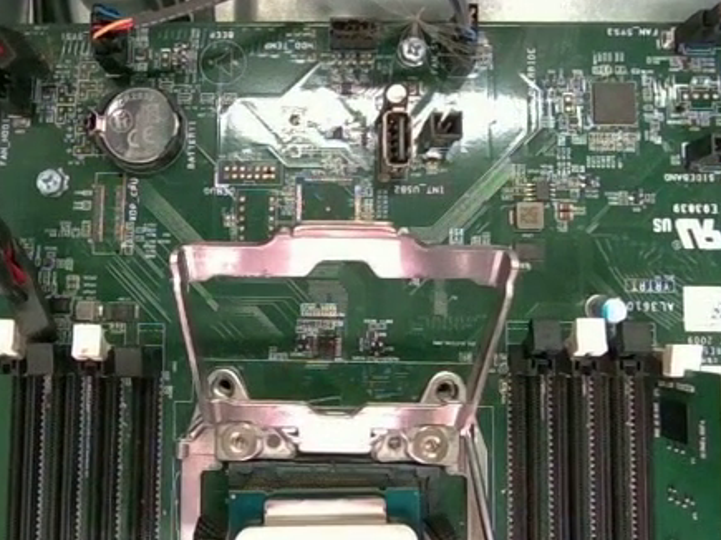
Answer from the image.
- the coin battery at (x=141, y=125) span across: 2 centimetres
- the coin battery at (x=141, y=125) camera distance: 17 centimetres
